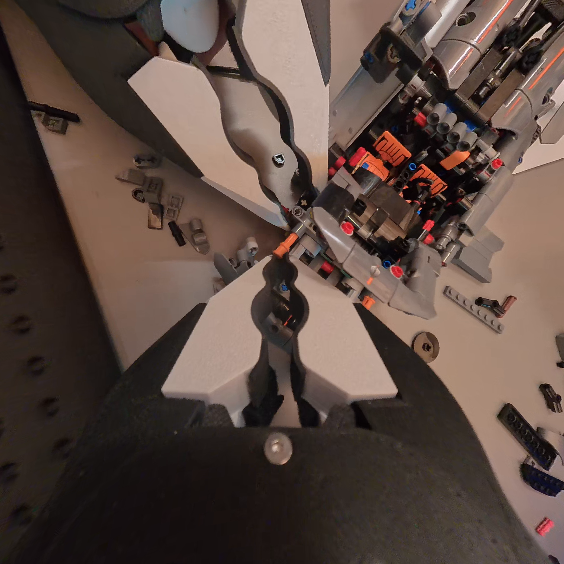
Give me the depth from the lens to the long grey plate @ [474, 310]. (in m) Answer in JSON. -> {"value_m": 0.202}
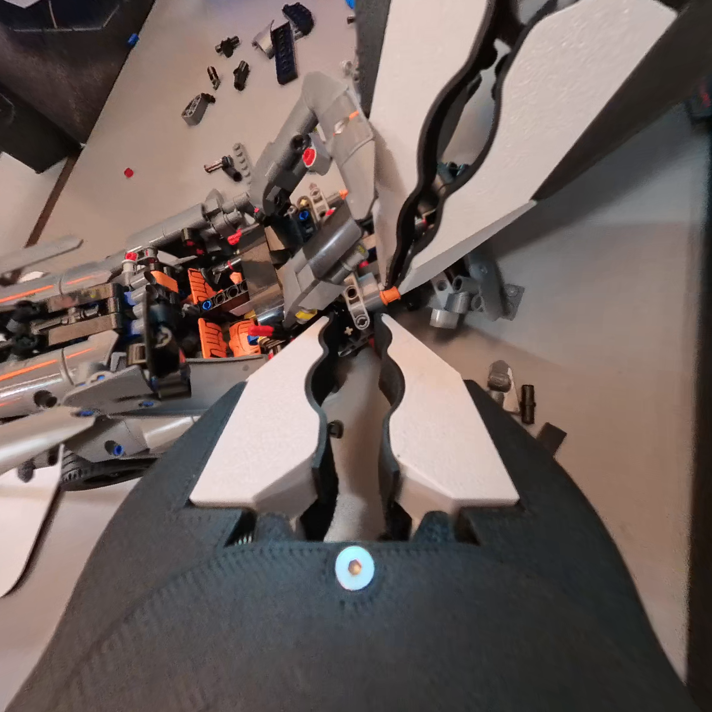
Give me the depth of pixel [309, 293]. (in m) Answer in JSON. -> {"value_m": 0.114}
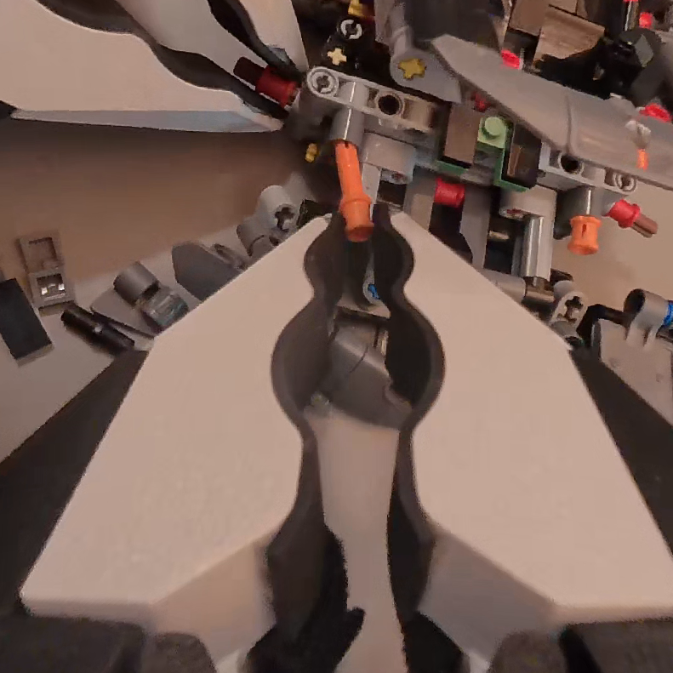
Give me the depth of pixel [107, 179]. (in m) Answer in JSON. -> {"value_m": 0.162}
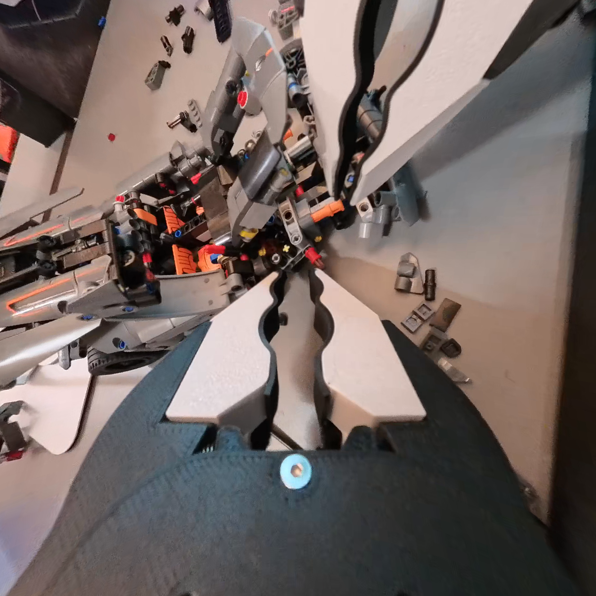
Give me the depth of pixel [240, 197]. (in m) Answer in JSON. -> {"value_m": 0.112}
